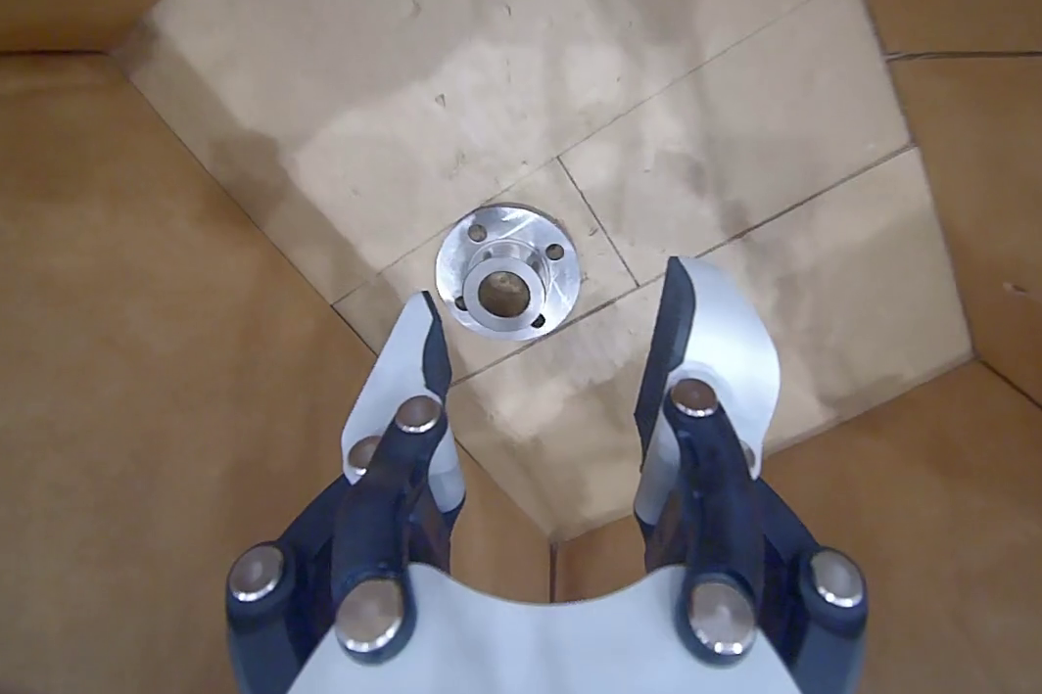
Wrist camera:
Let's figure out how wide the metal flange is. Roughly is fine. 6 centimetres.
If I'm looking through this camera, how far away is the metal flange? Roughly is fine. 18 centimetres.
